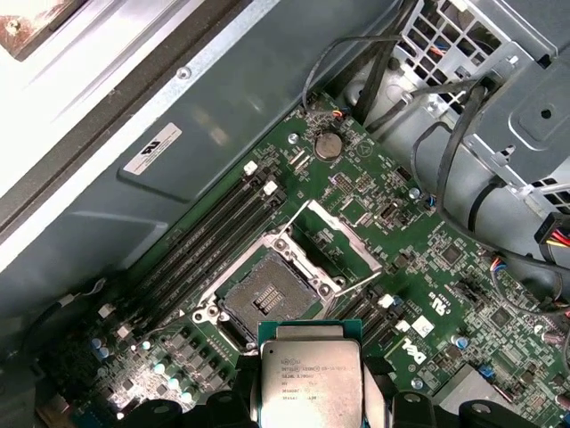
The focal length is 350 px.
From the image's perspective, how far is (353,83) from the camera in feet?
0.95

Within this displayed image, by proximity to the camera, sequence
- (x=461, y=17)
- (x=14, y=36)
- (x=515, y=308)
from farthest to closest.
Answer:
(x=14, y=36) → (x=515, y=308) → (x=461, y=17)

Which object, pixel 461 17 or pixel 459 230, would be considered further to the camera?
pixel 459 230

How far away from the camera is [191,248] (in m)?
0.26

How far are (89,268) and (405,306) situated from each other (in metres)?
0.22

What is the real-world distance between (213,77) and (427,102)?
199 millimetres

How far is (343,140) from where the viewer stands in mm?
271

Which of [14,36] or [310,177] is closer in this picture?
[310,177]

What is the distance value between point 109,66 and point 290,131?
0.17 m

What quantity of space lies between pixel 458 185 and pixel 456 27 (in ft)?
0.38

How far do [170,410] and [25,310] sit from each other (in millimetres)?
146

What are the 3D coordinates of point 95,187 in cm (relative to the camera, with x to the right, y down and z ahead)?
(-7.9, -1.3, 14.7)

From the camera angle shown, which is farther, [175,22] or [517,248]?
[175,22]

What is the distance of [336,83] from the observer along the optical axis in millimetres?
288

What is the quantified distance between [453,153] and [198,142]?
14.7 centimetres

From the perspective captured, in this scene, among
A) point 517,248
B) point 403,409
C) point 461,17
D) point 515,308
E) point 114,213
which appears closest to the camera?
point 403,409

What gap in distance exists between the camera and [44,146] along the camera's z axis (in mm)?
301

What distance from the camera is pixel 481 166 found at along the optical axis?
279 millimetres

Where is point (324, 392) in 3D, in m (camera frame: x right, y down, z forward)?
(0.016, 0.068, 0.138)

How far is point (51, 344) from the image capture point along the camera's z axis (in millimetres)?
261

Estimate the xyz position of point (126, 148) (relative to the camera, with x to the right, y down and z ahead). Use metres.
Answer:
(-0.056, -0.025, 0.123)

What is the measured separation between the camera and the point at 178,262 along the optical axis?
26.6cm

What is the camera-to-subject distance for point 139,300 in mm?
267
